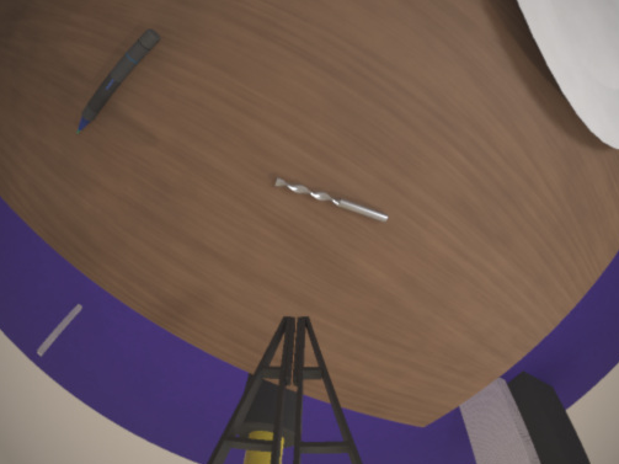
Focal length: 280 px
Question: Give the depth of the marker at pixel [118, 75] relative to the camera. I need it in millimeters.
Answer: 135 mm

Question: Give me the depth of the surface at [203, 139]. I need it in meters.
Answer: 0.165 m

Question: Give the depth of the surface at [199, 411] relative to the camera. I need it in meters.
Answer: 1.940 m

